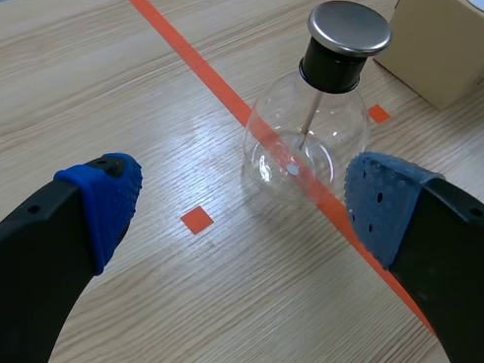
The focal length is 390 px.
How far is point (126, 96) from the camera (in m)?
0.397
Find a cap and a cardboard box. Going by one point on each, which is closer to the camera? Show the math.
Cap: at (350, 33), depth ≈ 22.1 cm
Cardboard box: at (449, 44), depth ≈ 35.6 cm
Depths: 22.1 < 35.6
Closer: cap
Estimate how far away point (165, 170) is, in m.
0.347
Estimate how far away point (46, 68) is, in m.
0.417
